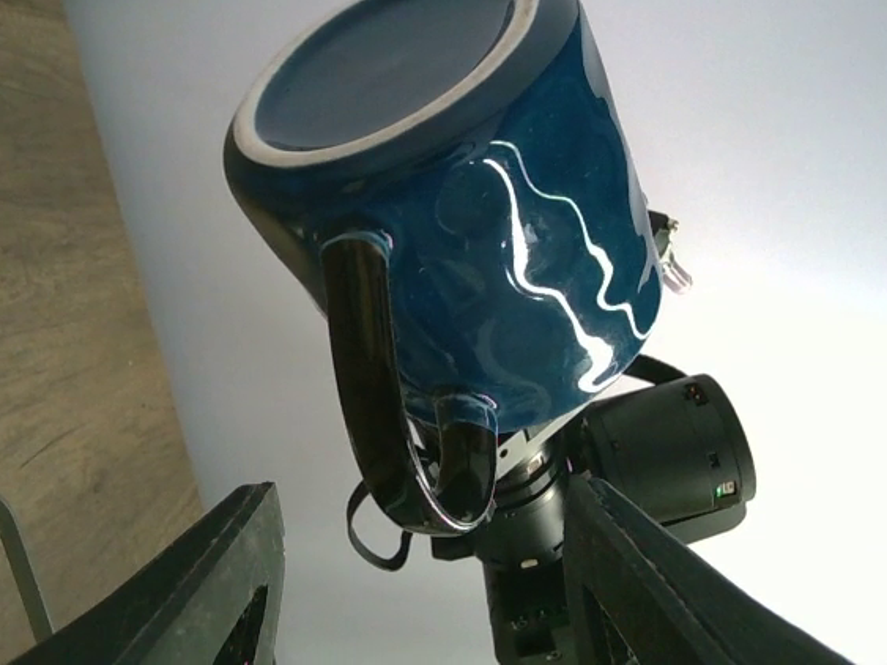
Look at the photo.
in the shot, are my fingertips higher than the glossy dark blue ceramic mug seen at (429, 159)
No.
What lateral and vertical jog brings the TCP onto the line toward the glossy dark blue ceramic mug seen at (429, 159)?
0.1 cm to the right; 4.7 cm up.
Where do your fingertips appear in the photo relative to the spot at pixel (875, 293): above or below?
Below.
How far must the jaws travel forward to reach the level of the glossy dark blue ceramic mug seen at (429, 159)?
Approx. 3.7 cm.
